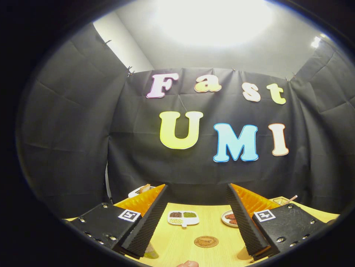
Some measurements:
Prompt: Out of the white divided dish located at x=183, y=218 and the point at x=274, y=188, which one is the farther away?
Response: point at x=274, y=188

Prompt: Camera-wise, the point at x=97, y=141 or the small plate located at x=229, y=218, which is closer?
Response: small plate located at x=229, y=218

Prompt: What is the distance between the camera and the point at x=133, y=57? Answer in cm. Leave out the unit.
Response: 127.6

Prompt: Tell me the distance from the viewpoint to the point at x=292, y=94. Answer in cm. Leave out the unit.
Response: 66.1

